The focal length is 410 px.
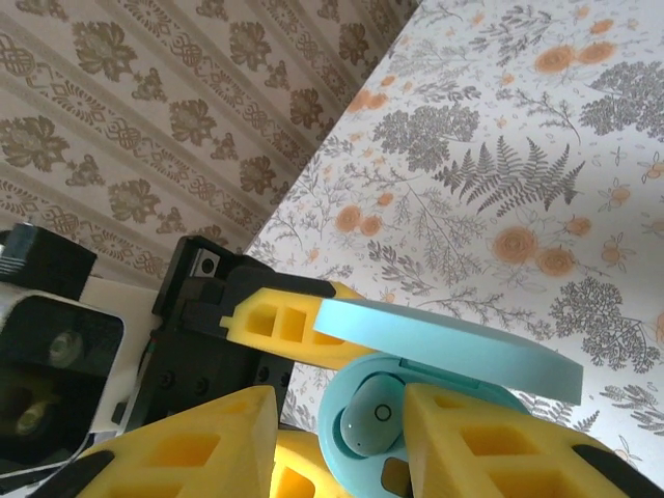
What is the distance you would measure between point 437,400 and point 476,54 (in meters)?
0.569

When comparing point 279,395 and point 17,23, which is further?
point 17,23

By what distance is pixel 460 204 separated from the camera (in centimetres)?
45.1

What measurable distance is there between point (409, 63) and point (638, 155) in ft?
1.165

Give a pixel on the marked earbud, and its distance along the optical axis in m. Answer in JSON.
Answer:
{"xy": [374, 415], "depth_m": 0.106}

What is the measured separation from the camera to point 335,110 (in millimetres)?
729

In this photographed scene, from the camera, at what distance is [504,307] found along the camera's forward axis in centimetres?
37.5

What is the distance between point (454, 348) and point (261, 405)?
3.9 centimetres

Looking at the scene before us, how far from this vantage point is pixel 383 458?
10.5cm

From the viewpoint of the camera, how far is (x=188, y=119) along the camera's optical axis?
0.582 metres

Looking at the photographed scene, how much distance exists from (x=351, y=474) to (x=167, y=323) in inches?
3.45

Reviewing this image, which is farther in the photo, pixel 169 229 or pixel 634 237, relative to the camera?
pixel 169 229

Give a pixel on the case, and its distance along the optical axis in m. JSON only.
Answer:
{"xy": [342, 436], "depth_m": 0.107}

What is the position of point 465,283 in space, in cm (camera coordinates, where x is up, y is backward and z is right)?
(-3.5, -40.7, 13.1)

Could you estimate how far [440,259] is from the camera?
43.4 centimetres

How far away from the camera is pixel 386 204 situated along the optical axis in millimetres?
513

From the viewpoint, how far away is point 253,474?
0.072 meters

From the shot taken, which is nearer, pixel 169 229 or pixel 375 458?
pixel 375 458

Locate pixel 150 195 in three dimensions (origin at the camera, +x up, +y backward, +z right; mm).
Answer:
(78, -589, -269)
